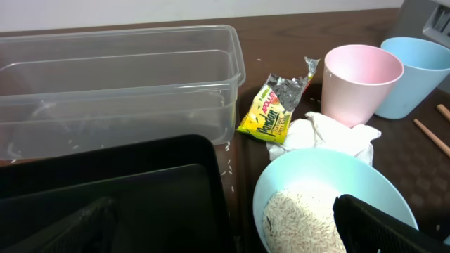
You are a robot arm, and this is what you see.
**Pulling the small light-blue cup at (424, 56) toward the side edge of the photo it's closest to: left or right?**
right

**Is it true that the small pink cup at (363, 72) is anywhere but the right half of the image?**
no

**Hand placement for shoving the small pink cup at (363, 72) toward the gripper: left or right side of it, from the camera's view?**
right

